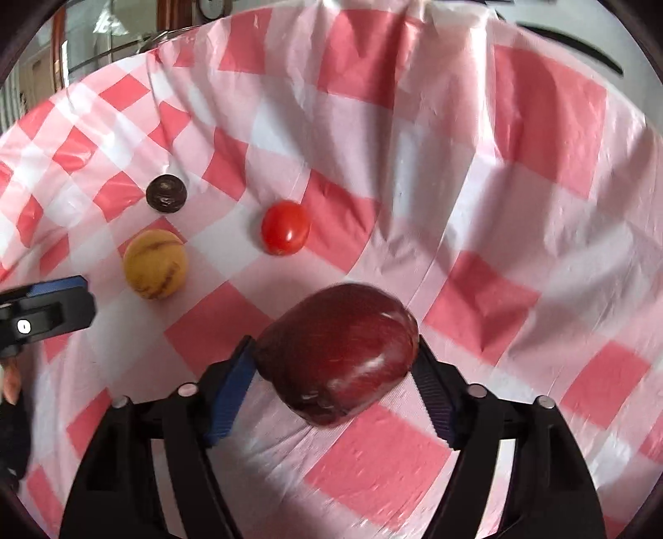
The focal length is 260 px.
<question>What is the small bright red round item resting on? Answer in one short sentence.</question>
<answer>It is resting on a red and white checked cloth.</answer>
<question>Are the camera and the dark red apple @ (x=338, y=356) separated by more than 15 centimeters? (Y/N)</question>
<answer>N</answer>
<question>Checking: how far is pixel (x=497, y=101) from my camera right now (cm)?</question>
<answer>7.0</answer>
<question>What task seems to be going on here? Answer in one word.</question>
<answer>Grasping</answer>
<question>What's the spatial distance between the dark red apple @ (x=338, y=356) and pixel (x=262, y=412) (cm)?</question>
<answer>6.5</answer>
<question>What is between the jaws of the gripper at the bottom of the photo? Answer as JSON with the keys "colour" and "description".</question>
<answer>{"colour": "dark red", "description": "shiny, rounded, fruit-like object"}</answer>
